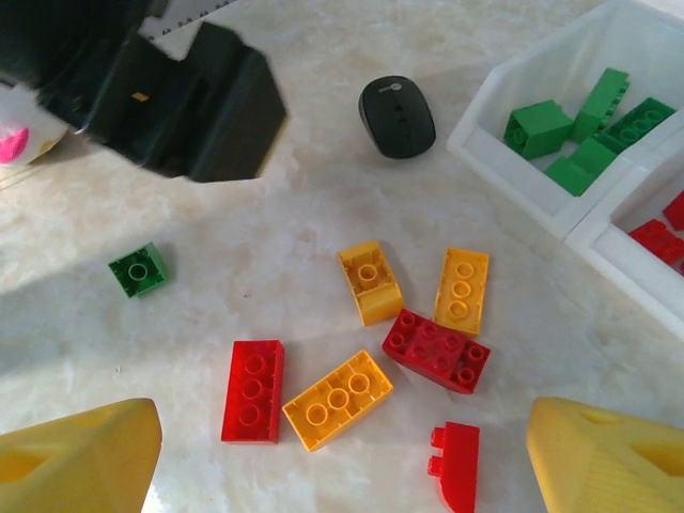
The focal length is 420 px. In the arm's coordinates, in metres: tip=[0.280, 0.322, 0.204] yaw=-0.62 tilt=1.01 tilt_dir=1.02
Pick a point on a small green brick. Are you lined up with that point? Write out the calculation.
Small green brick: pixel (139, 271)
Spot straight below the gripper: (376, 484)
Gap right in the picture ≈ -0.179 m
Gap up in the picture ≈ 0.149 m
Picture right, in the arm's axes = (cos(yaw), sin(yaw)) = (cos(-0.62), sin(-0.62)) = (0.814, -0.581)
Picture up, in the arm's axes = (-sin(yaw), cos(yaw)) = (0.581, 0.814)
Move = gap right × picture right + gap up × picture up = -0.179 × (0.814, -0.581) + 0.149 × (0.581, 0.814) = (-0.059, 0.225) m
New position = tip + move = (0.280, 0.322) + (-0.059, 0.225) = (0.221, 0.547) m
Distance to move = √((-0.059)² + 0.225²) = 0.233 m
Lined up (within 0.02 m)? 0.233 ≥ 0.02, so no
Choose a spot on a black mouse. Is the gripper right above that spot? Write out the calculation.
Black mouse: pixel (392, 106)
Spot straight below the gripper: (376, 484)
Gap right in the picture ≈ 0.030 m
Gap up in the picture ≈ 0.295 m
Picture right, in the arm's axes = (cos(yaw), sin(yaw)) = (cos(-0.62), sin(-0.62)) = (0.814, -0.581)
Picture up, in the arm's axes = (-sin(yaw), cos(yaw)) = (0.581, 0.814)
Move = gap right × picture right + gap up × picture up = 0.030 × (0.814, -0.581) + 0.295 × (0.581, 0.814) = (0.196, 0.223) m
New position = tip + move = (0.280, 0.322) + (0.196, 0.223) = (0.476, 0.545) m
Distance to move = √(0.196² + 0.223²) = 0.297 m
Lined up (within 0.02 m)? 0.297 ≥ 0.02, so no
